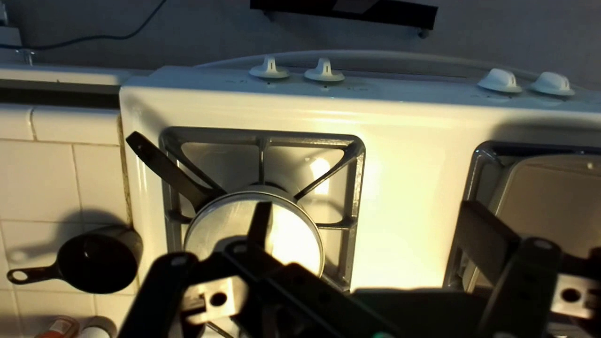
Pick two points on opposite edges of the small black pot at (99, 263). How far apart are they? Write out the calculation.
Physical span ~ 17.2 cm
Opposite edges: (19, 284), (142, 250)
Apparent span = sqrt((142 - 19)**2 + (284 - 250)**2) = 128 px
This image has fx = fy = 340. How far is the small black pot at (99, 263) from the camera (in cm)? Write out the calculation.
Distance from the camera = focal length * physical span / apparent span = 340 * 17.2 / 128 = 45.7 cm
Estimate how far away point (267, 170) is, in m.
0.475
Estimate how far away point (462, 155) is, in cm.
45.2
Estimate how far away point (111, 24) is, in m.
1.274
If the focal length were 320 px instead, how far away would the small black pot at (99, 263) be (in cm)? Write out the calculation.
Distance from the camera = focal length * physical span / apparent span = 320 * 17.2 / 128 = 43.0 cm
